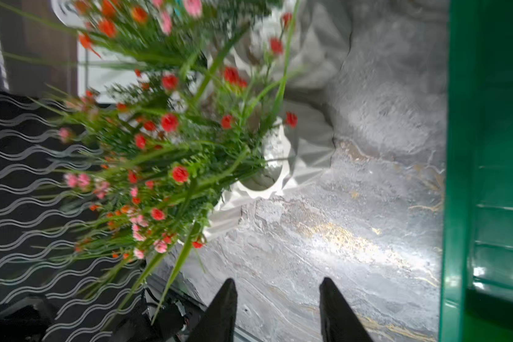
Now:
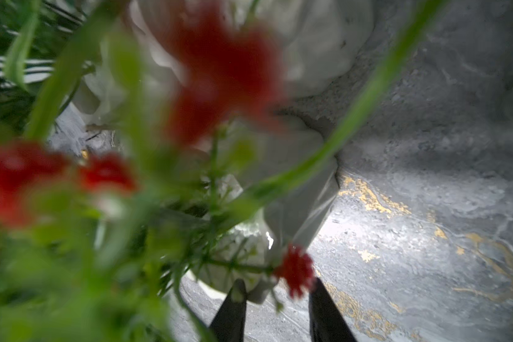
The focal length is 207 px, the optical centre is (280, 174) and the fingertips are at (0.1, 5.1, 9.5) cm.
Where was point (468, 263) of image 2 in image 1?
[415, 186]
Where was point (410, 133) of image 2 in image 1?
[374, 106]
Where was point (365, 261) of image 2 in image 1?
[354, 198]
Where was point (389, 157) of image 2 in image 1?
[363, 122]
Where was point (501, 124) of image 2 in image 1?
[420, 94]
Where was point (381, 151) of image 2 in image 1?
[359, 119]
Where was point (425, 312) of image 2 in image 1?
[394, 230]
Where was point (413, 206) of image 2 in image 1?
[379, 152]
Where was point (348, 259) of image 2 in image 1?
[342, 199]
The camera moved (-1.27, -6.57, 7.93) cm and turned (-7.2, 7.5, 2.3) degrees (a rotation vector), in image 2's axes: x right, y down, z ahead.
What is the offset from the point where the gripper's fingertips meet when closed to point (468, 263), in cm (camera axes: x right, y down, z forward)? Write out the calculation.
Same point in image 1: (415, 186)
Lens distortion: small
With the camera's turn undone = (415, 186) rotated by (7.2, -7.5, -2.3) degrees = (379, 155)
Disparity in y = 155 - 263 = -108 px
Pixels from centre = 155 - 174 = -19 px
Depth = (focal length * move down - pixels from centre * move ahead) / disparity = (207 * (-6.57) - (-19) * 7.93) / (-108) = (-1359.99 - (-150.67)) / (-108) = -1209.32 / (-108) = 11.2 cm
Right of the camera ≈ 10.2 cm
Down from the camera ≈ 4.5 cm
From the fingertips = (right, down, depth) - fingertips = (10.2, 4.5, 11.2) - (0.1, 5.1, 9.5) = (10.1, -0.6, 1.7) cm
If I closed now, would that point be between the fingertips? no
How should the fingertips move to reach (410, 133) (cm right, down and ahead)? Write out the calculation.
Same point in image 1: (374, 106)
Lens distortion: small
With the camera's turn undone = (374, 106) rotated by (7.2, -7.5, -2.3) degrees = (344, 77)
Disparity in x = 344 - 410 = -66 px
Pixels from centre = 344 - 280 = 64 px
Depth = (focal length * move right - pixels from centre * move ahead) / disparity = (207 * (-1.27) - 64 * 7.93) / (-66) = (-262.89 - 507.52) / (-66) = -770.41 / (-66) = 11.7 cm
Right of the camera ≈ 7.4 cm
Down from the camera ≈ -2.1 cm
From the fingertips = (right, down, depth) - fingertips = (7.4, -2.1, 11.7) - (0.1, 5.1, 9.5) = (7.3, -7.2, 2.2) cm
If I closed now, would that point be between the fingertips? no
